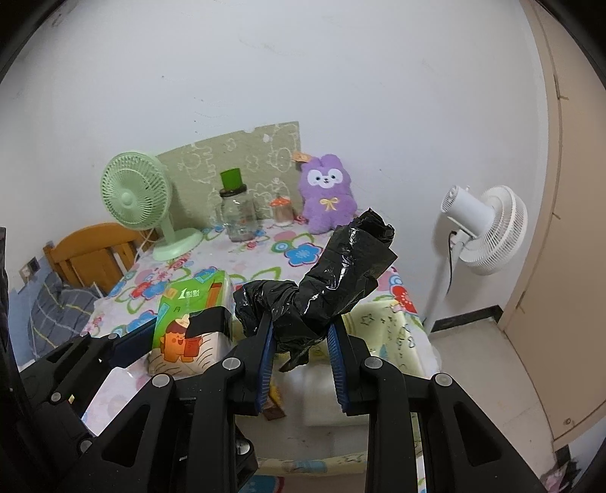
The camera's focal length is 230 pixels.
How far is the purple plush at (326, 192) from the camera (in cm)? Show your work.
True size ~ 12.1 cm
Edge pixels: (303, 198), (349, 187)
Apparent size = sqrt((349 - 303)**2 + (198 - 187)**2) = 47 px
Distance from the camera = focal length * true size / apparent size = 230 * 12.1 / 47 = 59.2 cm
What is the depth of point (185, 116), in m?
0.533
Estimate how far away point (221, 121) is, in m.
0.552
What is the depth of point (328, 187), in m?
0.553
